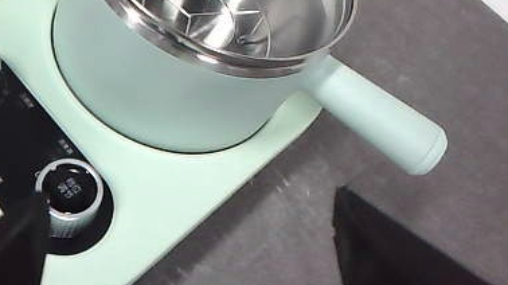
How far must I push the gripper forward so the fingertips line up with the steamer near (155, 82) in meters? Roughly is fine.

0.17

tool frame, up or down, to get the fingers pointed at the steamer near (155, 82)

down

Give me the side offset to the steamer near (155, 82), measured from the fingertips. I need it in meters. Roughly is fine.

0.02 left

